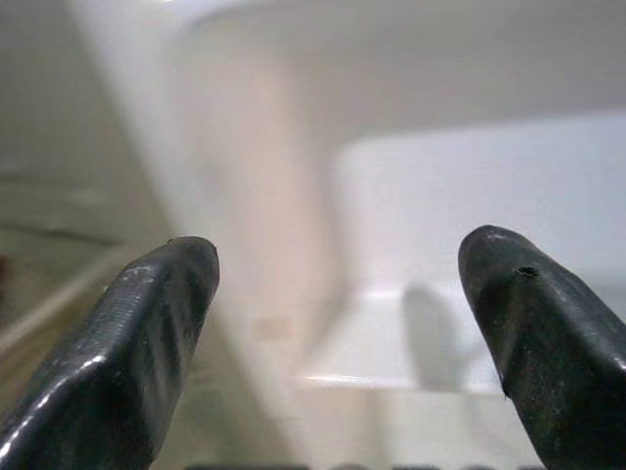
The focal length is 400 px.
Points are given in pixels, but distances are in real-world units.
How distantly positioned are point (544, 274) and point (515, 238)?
0.02 m

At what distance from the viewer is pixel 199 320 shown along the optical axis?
0.289ft

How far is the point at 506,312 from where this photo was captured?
7.8 cm

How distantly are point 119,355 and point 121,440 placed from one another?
15 millimetres

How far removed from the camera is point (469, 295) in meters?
0.09

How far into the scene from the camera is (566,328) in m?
0.06

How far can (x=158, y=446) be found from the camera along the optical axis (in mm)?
74

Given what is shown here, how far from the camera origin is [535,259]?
7.7 centimetres

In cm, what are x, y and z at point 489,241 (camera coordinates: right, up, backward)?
(3.9, -0.2, -8.9)

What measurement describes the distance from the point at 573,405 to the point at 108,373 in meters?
0.07

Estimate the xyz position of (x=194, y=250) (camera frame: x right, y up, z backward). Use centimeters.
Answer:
(-2.6, -0.4, -8.8)

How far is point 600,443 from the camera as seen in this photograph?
0.06 m

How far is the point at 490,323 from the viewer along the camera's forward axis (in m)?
0.09

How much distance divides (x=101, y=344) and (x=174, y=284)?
0.058 feet

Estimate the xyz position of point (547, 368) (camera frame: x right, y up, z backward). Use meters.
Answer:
(0.040, -0.023, -0.068)

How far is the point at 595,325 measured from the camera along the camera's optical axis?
0.202 feet
